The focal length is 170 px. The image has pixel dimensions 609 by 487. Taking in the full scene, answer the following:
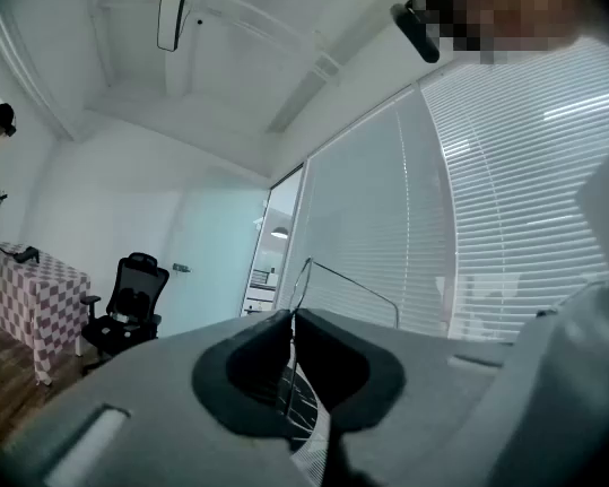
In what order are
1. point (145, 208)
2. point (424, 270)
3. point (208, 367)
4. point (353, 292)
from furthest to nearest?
1. point (145, 208)
2. point (353, 292)
3. point (424, 270)
4. point (208, 367)

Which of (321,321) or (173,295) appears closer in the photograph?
(321,321)

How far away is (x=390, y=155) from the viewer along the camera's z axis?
31.61 inches

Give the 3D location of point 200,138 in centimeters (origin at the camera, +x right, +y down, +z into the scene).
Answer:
(-148.8, -149.9, 193.4)

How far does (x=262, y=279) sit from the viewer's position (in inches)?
91.77

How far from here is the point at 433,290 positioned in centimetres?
52.4

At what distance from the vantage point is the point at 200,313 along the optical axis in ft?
6.078

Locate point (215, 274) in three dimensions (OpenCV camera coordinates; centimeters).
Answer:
(-112.6, 40.4, 200.3)

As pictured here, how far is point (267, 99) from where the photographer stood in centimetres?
197.0

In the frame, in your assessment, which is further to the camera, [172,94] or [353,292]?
[172,94]

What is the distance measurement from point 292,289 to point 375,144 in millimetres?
1149

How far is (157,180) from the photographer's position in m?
1.627

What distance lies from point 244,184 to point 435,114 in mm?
2309

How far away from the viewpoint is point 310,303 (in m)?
1.070

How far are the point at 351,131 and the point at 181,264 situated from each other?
2255 mm

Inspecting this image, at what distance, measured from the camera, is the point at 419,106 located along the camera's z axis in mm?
664

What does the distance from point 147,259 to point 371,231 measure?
1967 mm

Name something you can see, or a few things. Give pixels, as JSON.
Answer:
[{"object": "glasses", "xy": [353, 283]}, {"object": "office chair", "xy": [131, 305]}]
